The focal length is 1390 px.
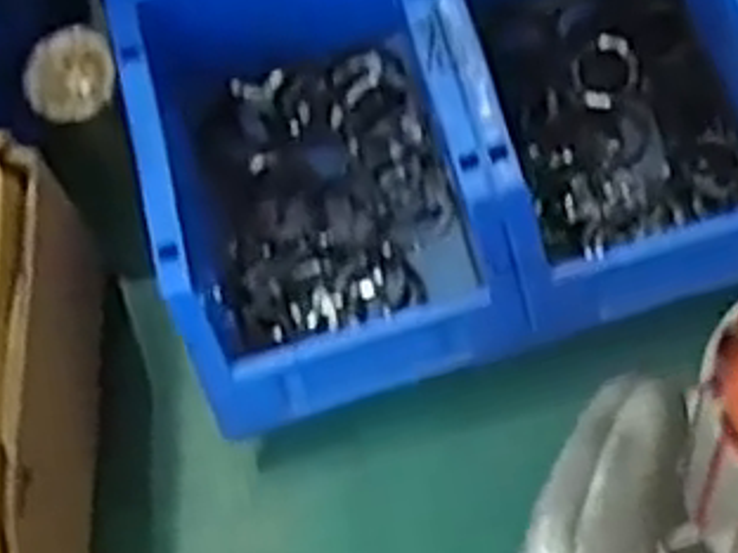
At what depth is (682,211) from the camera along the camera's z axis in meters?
0.49

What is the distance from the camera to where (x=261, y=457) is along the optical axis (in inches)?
19.39

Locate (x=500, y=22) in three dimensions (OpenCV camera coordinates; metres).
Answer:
(0.051, -0.098, 0.531)

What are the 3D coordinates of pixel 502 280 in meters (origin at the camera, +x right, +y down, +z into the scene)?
(0.044, 0.001, 0.450)

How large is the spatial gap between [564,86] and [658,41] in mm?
40

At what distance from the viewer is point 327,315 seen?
49.9 cm

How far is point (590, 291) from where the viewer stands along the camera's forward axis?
462 millimetres

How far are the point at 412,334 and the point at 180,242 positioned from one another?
81 millimetres

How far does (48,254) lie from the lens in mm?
447

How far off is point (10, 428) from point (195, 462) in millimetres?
96

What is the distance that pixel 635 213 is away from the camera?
493 mm

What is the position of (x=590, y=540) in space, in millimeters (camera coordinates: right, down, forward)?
(60, 70, 375)

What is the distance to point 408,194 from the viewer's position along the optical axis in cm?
51.2

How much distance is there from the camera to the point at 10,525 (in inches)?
15.96

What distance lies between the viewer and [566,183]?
1.644 feet

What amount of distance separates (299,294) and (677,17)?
0.569ft
